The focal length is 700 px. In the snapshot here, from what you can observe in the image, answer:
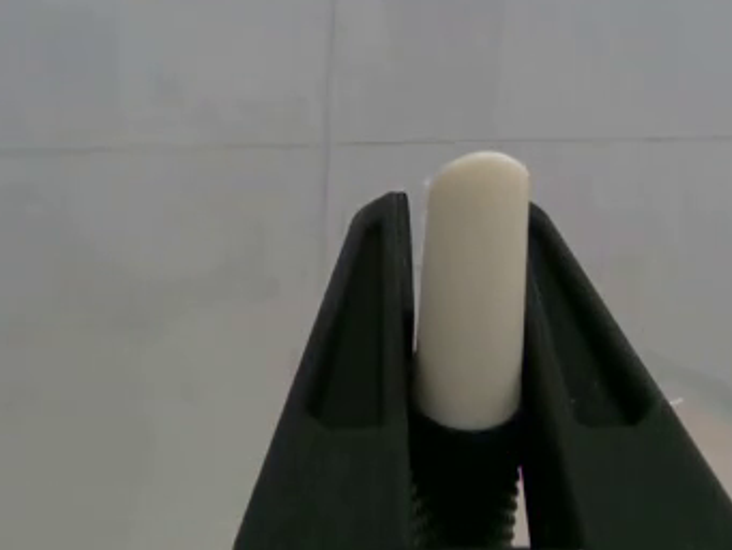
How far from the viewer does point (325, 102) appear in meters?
0.54

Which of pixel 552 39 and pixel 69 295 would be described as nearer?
pixel 69 295

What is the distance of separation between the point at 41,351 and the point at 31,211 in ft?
0.33

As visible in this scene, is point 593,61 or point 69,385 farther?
point 593,61

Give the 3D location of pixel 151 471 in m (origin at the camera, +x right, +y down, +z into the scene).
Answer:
(-0.172, 0.158, 0.569)

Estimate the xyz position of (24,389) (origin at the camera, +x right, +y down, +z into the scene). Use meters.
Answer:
(-0.237, 0.080, 0.495)

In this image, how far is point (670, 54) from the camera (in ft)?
2.34

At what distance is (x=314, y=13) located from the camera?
50.9 cm

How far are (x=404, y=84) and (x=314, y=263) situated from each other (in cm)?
16.4

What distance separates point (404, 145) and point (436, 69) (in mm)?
68

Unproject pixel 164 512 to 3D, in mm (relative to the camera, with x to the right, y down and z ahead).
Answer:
(-168, 197, 589)

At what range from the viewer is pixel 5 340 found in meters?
0.48

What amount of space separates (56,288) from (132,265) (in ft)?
0.17

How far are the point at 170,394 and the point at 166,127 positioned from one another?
8.16 inches

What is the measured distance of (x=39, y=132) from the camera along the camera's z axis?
1.462 ft

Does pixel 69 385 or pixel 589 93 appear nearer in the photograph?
pixel 69 385

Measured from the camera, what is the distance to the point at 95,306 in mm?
501

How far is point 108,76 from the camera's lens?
1.494 ft

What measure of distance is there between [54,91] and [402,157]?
268mm

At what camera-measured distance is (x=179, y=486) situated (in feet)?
1.93

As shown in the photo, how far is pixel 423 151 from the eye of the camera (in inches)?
23.40
